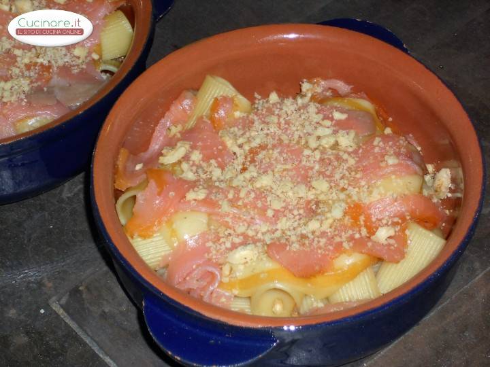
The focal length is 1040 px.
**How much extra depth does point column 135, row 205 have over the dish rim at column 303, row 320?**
63 millimeters.

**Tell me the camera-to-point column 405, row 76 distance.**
478 millimeters.

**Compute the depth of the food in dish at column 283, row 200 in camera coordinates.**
450 millimeters.

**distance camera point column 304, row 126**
478 millimeters.

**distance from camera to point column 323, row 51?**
494 millimeters.

